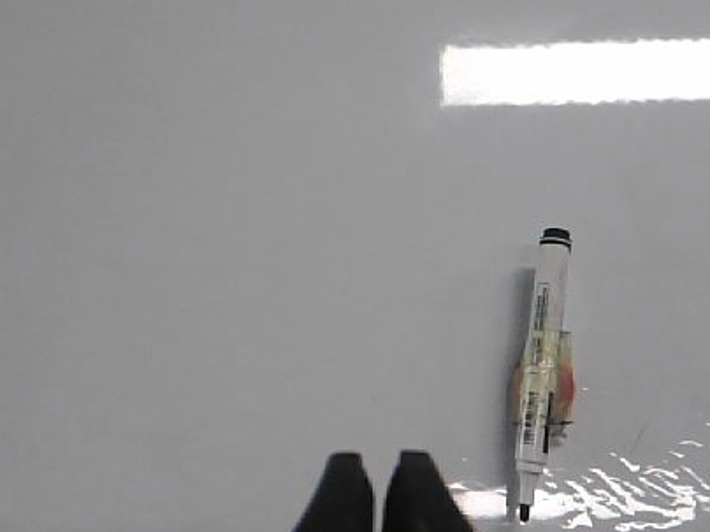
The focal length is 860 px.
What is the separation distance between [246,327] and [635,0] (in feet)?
0.926

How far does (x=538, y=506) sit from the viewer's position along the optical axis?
0.406m

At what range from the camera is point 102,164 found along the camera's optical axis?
45.8cm

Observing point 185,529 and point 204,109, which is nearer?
point 185,529

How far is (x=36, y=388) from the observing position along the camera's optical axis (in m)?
0.422

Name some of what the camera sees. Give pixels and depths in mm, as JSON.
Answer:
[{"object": "marker", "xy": [542, 367], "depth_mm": 398}]

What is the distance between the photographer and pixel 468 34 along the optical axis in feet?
1.574

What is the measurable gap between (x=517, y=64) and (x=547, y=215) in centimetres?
8.9

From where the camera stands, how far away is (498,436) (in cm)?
41.5

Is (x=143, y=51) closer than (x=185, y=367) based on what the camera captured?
No

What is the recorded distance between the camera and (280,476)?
16.13 inches

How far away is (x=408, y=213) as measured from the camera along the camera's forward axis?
0.450 meters

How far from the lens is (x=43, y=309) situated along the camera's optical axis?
1.425 ft

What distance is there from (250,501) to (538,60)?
10.93 inches

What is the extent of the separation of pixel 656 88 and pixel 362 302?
20.1cm

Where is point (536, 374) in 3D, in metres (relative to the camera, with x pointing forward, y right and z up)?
(0.398, 0.084, -0.050)

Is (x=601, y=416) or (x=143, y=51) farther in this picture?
(x=143, y=51)

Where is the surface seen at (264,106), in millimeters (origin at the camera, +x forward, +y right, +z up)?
(468, -49, 86)
